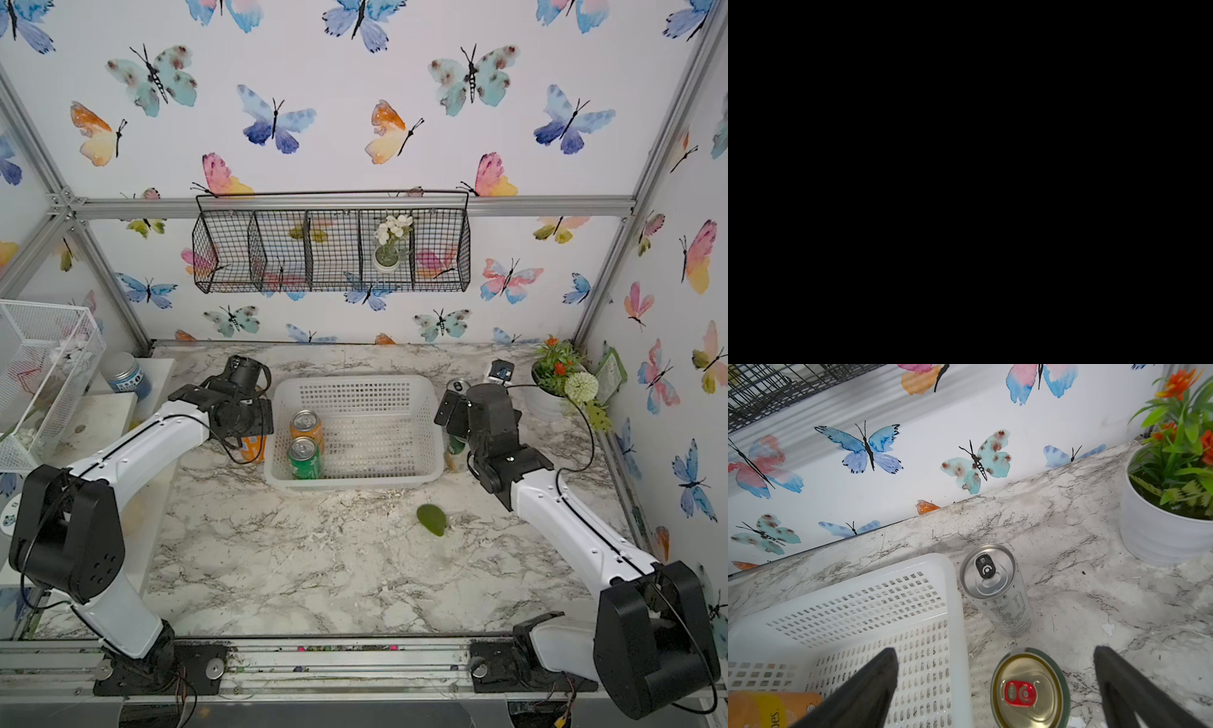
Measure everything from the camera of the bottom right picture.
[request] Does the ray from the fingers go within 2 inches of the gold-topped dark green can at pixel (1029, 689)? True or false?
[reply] false
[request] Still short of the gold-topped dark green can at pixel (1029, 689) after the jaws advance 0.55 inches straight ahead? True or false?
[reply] true
